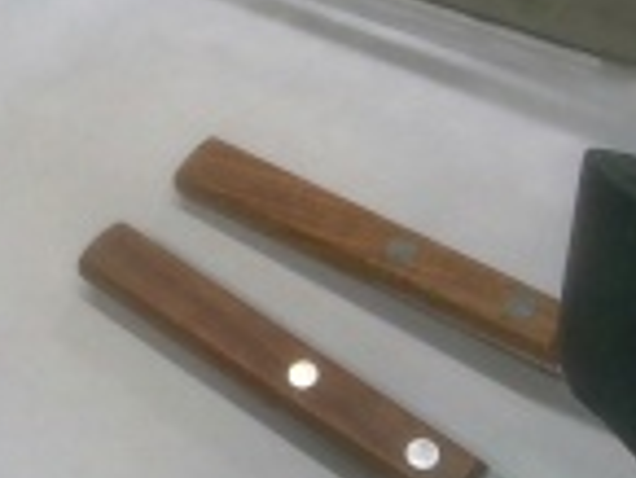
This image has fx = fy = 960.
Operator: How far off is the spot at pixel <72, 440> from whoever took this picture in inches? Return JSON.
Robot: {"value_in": 7.9}
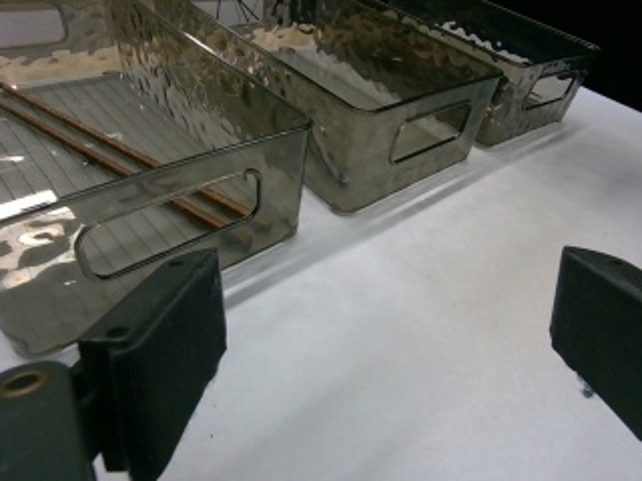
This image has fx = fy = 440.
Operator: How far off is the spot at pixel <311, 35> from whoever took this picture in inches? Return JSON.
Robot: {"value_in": 19.3}
